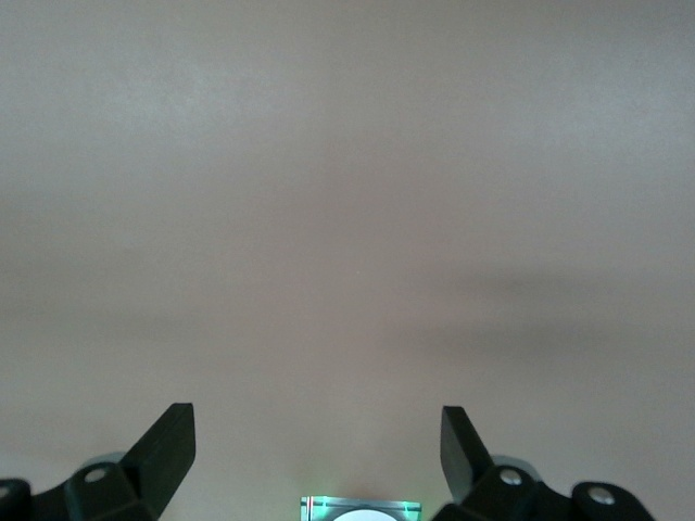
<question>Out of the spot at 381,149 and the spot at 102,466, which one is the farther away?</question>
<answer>The spot at 381,149</answer>
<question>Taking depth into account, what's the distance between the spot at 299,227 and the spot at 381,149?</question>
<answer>15.2 centimeters</answer>
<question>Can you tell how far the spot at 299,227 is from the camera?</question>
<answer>57.5 centimeters</answer>
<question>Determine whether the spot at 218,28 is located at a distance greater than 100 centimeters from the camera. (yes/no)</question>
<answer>No</answer>
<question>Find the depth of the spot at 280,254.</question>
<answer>58.4 centimeters</answer>
